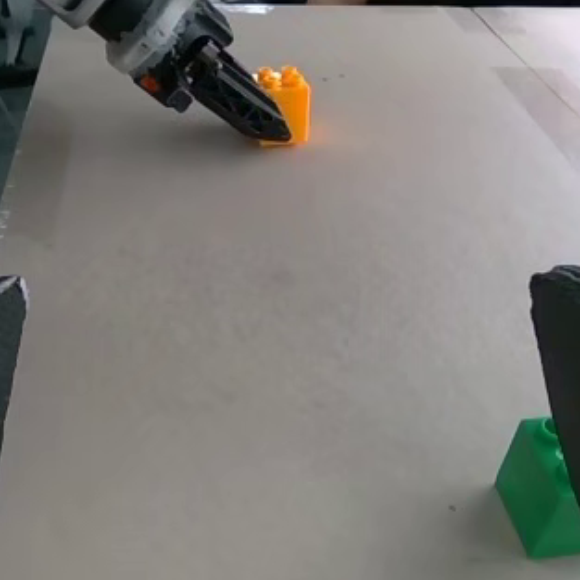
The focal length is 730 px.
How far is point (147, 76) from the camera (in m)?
0.43
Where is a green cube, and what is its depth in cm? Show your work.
Pixel: (536, 493)
Edge pixels: (517, 431), (558, 556)
Apparent size = sqrt((558 - 517)**2 + (556 - 431)**2) = 132 px
Physical size ~ 4.1 cm
Distance from the camera = focal length * physical size / apparent size = 730 * 4.1 / 132 = 22.7 cm
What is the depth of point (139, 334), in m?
0.32
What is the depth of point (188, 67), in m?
0.43
